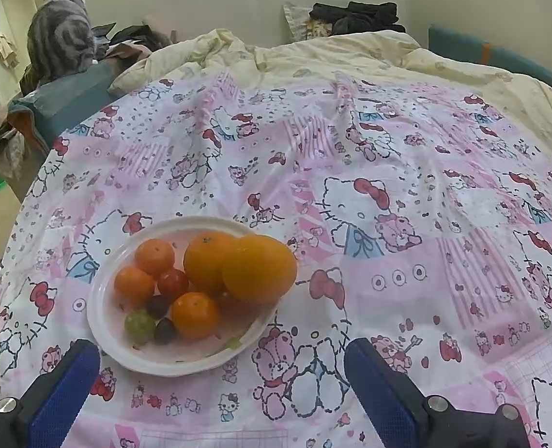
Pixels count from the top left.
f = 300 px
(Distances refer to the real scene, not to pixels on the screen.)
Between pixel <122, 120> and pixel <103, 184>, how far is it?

205 millimeters

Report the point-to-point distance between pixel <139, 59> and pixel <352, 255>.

926 millimeters

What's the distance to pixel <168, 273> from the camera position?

275 millimeters

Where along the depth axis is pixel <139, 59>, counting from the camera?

806 millimeters

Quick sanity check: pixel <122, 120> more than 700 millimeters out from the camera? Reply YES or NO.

NO

